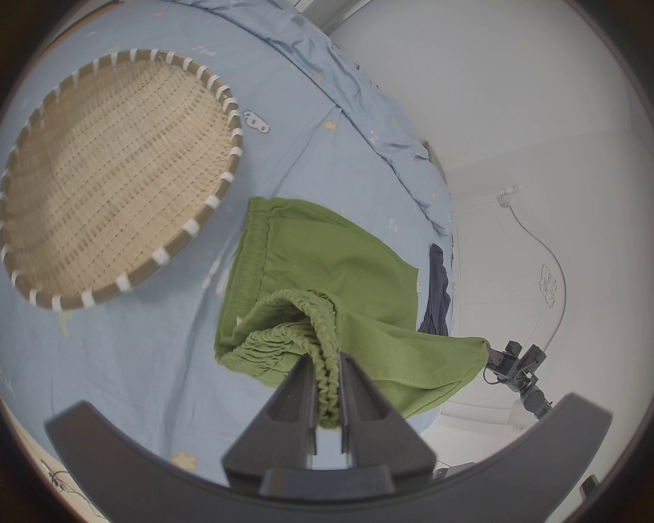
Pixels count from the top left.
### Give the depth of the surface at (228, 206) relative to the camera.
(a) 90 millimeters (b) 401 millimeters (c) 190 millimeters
(c)

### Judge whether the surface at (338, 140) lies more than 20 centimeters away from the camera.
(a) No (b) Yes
(b)

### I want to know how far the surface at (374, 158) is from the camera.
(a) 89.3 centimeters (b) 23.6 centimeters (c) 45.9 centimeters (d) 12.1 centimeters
(c)

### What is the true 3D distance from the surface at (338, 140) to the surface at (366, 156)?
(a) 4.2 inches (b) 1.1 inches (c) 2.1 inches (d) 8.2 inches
(a)

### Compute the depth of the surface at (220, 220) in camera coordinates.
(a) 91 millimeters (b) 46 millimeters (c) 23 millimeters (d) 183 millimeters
(d)

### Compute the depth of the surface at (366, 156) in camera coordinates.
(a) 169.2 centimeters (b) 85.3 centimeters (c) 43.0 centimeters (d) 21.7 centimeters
(c)

